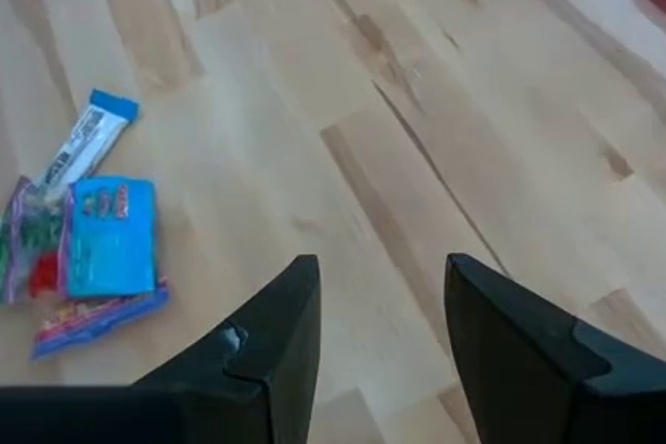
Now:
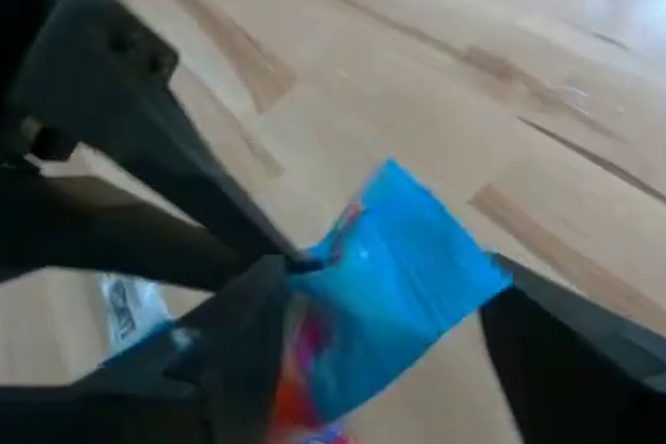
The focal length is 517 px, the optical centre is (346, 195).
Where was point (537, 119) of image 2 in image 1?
[383, 86]
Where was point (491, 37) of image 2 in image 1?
[381, 11]
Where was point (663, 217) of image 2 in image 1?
[425, 172]
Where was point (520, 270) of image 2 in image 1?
on the gripper
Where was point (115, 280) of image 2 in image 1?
[63, 125]
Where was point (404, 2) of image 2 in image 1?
out of view
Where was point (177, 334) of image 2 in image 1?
on the gripper
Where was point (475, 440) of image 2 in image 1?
[271, 273]
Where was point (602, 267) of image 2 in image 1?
[378, 194]
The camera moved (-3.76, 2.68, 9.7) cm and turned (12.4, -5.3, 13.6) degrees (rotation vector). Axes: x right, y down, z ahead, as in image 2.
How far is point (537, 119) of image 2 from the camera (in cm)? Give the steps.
Same point in image 1: (383, 86)
Lens distortion: small
Corrected for the turn = (383, 86) rotated by (-12.4, 5.3, -13.6) degrees = (417, 187)
Disparity in x = 417 − 537 = -120 px
Pixels from centre = 417 − 346 = 71 px
Depth = (focal length × move right − pixels from centre × move ahead) / disparity = (517 × (-3.76) − 71 × 9.7) / (-120) = (-1943.92 − 688.7) / (-120) = -2632.62 / (-120) = 21.9 cm
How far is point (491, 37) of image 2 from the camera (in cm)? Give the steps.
Same point in image 1: (381, 11)
Lens distortion: small
Corrected for the turn = (381, 11) rotated by (-12.4, 5.3, -13.6) degrees = (397, 120)
Disparity in x = 397 − 491 = -94 px
Pixels from centre = 397 − 346 = 51 px
Depth = (focal length × move right − pixels from centre × move ahead) / disparity = (517 × (-3.76) − 51 × 9.7) / (-94) = (-1943.92 − 494.7) / (-94) = -2438.62 / (-94) = 25.9 cm
